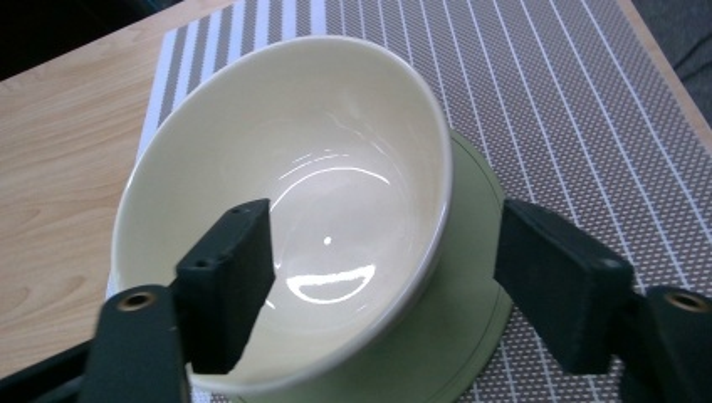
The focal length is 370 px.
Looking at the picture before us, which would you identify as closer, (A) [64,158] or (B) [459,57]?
(B) [459,57]

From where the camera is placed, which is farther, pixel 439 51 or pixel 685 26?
pixel 685 26

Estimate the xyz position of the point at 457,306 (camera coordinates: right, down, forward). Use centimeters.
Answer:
(4.0, 4.2, 14.4)

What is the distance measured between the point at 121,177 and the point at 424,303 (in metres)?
0.23

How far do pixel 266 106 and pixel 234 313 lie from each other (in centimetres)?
10.3

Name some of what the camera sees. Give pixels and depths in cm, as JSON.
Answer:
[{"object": "cream bowl", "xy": [286, 193], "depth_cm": 17.8}, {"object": "green saucer", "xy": [469, 252], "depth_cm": 15.1}, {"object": "striped placemat", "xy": [544, 101], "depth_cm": 17.0}]

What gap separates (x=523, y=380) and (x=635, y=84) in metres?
0.14

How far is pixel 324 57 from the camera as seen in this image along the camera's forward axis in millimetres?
137

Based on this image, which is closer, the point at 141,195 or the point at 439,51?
the point at 141,195

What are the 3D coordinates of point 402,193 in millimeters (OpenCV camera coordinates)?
(21, -3, 160)

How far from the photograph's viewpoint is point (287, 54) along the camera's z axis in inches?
5.51

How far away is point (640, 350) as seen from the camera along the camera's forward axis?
61 millimetres

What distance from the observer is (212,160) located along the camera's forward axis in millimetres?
159

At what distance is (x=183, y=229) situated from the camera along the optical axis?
149 mm

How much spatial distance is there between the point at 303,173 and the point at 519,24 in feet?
0.46

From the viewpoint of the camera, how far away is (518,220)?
8.9cm

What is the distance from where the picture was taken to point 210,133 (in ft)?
0.50

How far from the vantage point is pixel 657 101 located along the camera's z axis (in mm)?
153
